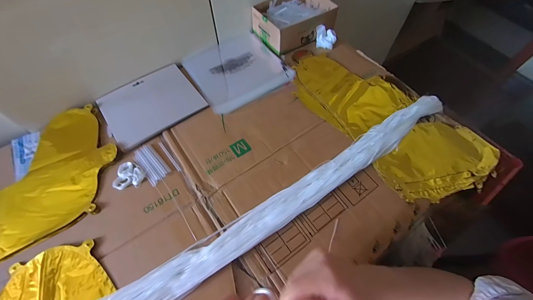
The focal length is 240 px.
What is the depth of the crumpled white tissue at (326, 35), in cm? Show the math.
Edge pixels: (324, 25), (324, 49)
Physical span ~ 6.0 cm
Span in the image = 49 - 25 = 24 px
Distance from the camera = focal length * physical span / span in the image = 240 * 6.0 / 24 = 60.0 cm
